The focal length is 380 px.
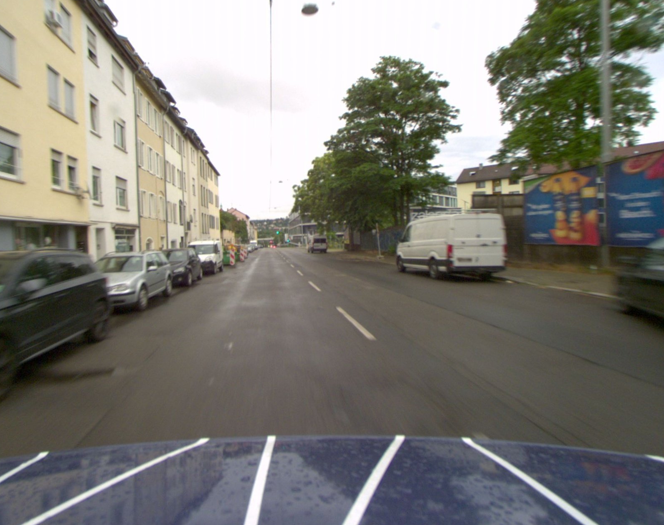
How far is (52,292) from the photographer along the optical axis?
4717 mm

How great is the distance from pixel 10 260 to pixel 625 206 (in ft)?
59.8

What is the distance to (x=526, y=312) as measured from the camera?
923cm

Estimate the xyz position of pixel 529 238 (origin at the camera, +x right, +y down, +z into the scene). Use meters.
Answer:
(7.75, -1.00, 16.82)

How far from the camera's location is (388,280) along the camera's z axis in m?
17.1

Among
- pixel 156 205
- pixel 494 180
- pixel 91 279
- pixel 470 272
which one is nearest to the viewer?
pixel 91 279

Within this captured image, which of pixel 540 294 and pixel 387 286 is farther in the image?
pixel 387 286

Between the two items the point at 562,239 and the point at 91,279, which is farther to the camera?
the point at 562,239

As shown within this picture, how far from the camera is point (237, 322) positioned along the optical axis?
26.1 ft

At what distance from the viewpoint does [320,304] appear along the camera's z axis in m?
10.9

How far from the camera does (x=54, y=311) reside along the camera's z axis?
15.1 ft

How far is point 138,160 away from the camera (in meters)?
21.5

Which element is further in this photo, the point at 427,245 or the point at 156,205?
the point at 156,205

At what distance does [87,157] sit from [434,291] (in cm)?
1512

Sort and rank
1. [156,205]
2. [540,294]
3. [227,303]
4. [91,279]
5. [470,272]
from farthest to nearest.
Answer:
[156,205]
[470,272]
[540,294]
[227,303]
[91,279]

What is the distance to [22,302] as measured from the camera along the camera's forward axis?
3.90 metres

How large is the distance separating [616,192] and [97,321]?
14429 millimetres

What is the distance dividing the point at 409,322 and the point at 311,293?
5561 millimetres

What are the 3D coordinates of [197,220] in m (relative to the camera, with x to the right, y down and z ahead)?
(-14.91, -4.65, 39.69)

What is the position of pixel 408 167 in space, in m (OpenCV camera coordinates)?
(6.03, -7.95, 32.82)

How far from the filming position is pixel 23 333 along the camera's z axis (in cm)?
393

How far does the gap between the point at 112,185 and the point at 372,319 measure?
1576 cm

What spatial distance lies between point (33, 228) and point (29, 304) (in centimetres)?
1064
